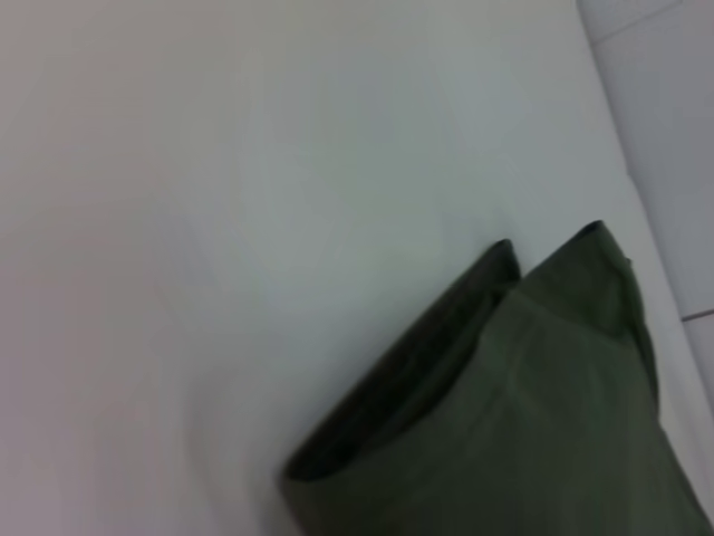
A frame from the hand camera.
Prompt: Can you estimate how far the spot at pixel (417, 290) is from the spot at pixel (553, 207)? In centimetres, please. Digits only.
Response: 26.1

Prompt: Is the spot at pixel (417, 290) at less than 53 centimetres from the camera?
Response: yes

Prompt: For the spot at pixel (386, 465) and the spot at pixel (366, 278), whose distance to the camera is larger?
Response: spot at pixel (366, 278)

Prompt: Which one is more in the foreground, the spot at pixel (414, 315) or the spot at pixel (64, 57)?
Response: spot at pixel (64, 57)

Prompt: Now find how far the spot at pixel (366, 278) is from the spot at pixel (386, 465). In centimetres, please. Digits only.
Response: 9.7

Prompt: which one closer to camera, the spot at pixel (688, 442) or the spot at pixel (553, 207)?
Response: spot at pixel (553, 207)

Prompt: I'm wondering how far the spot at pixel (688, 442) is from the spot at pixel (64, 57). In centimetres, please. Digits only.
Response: 61.8

